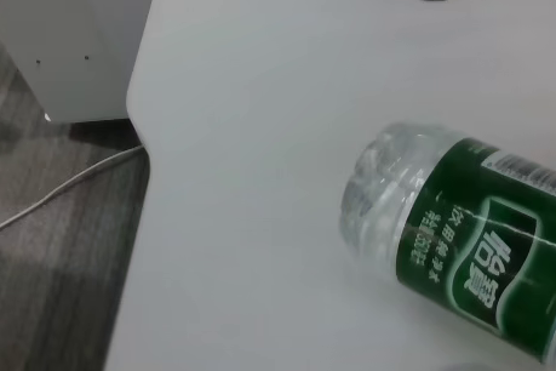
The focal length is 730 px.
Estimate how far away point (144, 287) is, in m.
0.312
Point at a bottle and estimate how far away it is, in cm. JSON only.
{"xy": [515, 245], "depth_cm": 22.1}
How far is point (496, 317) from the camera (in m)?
0.228
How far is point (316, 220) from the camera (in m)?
0.315
